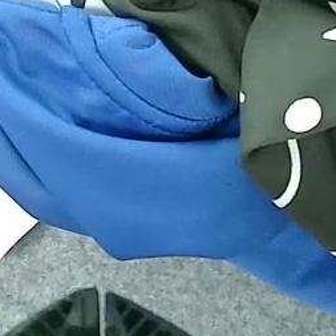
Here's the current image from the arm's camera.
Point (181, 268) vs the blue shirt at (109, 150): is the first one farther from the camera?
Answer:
Yep
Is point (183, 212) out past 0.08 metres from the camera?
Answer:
Yep
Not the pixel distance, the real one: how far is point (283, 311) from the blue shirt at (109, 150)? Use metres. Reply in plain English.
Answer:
It comes to 0.123 metres.
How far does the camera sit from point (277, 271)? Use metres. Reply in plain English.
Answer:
I'd estimate 0.253 metres.
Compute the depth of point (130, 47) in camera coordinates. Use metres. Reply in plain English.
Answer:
It's about 0.181 metres away.
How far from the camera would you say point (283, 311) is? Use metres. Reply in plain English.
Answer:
It's roughly 0.263 metres from the lens.
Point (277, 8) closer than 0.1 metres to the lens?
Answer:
Nope
